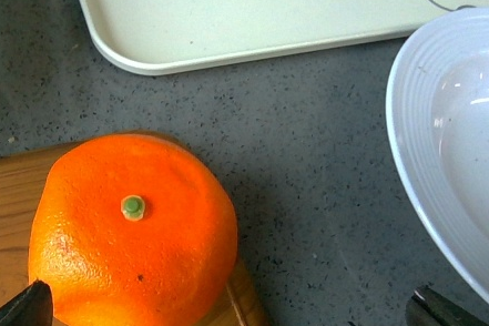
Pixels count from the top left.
### What's the horizontal offset of the orange from the tool tip in this view (inches)?
My estimate is 1 inch left.

### Going 0.5 inches along the direction the fingers point: short of the orange still? Yes or no?
yes

